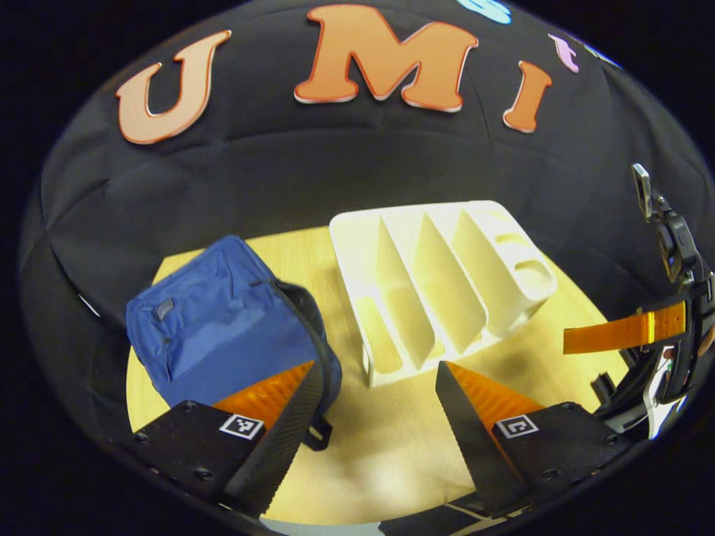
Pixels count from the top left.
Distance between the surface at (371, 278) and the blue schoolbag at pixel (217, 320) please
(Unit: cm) 29.7 centimeters
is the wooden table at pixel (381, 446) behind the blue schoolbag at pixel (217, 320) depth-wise Nope
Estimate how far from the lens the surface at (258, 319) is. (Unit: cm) 33.7 centimeters
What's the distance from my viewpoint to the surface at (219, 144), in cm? 36.5 centimeters
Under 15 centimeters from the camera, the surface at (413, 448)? Nope
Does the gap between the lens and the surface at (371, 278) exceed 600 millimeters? Nope
